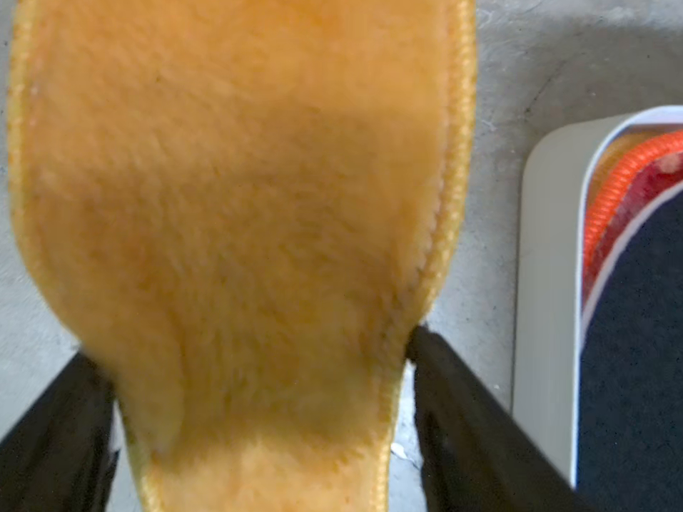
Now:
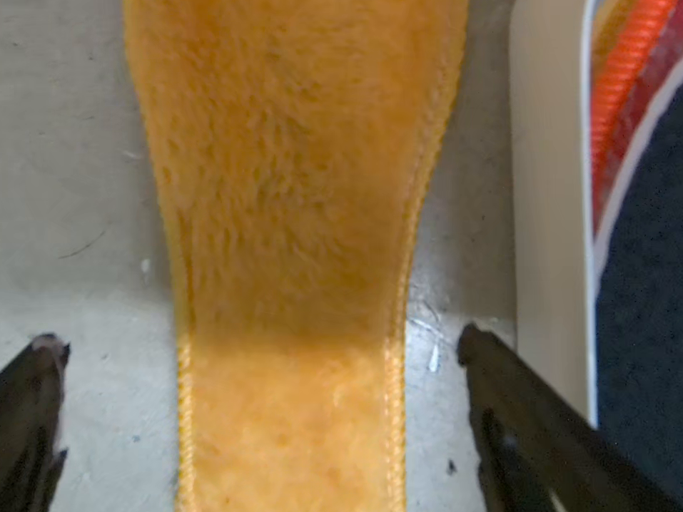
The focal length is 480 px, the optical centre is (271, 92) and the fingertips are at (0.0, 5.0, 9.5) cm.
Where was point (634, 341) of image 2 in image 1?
[598, 404]
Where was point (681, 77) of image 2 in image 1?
[634, 229]
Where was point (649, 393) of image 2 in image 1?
[607, 442]
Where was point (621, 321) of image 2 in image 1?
[590, 388]
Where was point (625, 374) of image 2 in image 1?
[592, 427]
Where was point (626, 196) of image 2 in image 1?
[597, 302]
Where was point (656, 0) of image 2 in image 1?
[619, 177]
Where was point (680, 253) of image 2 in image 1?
[630, 345]
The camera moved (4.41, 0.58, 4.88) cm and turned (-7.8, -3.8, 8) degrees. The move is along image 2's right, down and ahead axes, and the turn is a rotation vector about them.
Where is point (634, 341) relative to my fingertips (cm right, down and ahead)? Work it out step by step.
In image 1: (598, 404)
Lens distortion: small, but non-square pixels can throw off triangulation
Estimated depth ≈ 9.3 cm
Right of the camera ≈ 7.0 cm
Down from the camera ≈ 4.5 cm
Offset = (right, down, depth) - fingertips = (7.0, 4.5, 9.3) - (0.0, 5.0, 9.5) = (7.0, -0.5, -0.2) cm
Would closing now pinch that exact spot? no
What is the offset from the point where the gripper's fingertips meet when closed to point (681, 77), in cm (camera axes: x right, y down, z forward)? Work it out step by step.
In image 1: (634, 229)
Lens distortion: small, but non-square pixels can throw off triangulation
Estimated depth ≈ 8.8 cm
Right of the camera = (x - centre x) · depth / focal length = (681 - 271) · 8.8 / 480 = 7.5 cm
Down from the camera = (y - centre y) · depth / focal length = (77 - 92) · 8.8 / 480 = -0.3 cm
Offset = (right, down, depth) - fingertips = (7.5, -0.3, 8.8) - (0.0, 5.0, 9.5) = (7.5, -5.3, -0.7) cm
Would closing now pinch that exact spot? no
